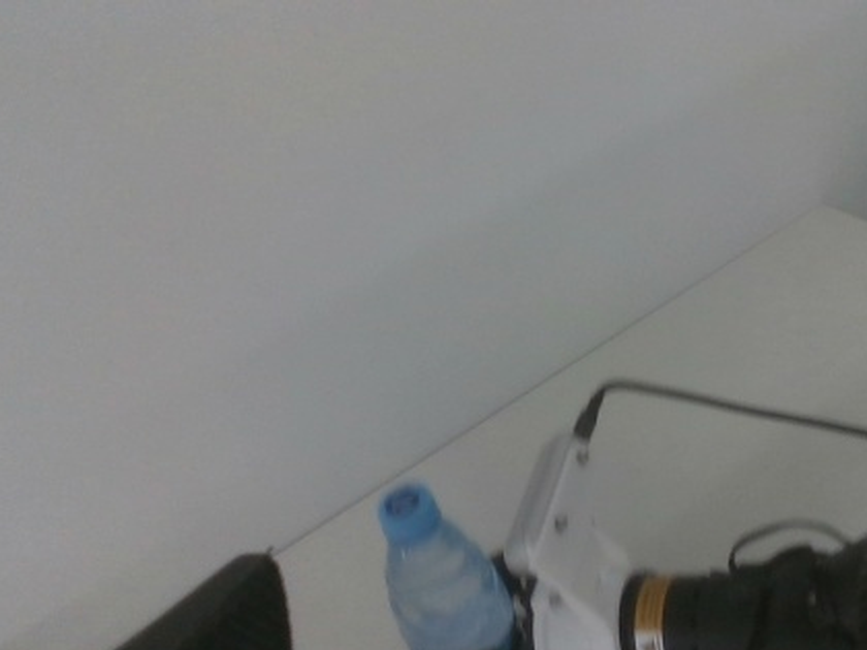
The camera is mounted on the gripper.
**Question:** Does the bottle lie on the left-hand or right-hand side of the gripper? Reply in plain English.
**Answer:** I'm going with left.

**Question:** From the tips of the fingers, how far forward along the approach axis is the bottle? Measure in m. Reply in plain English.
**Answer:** 0.320m.

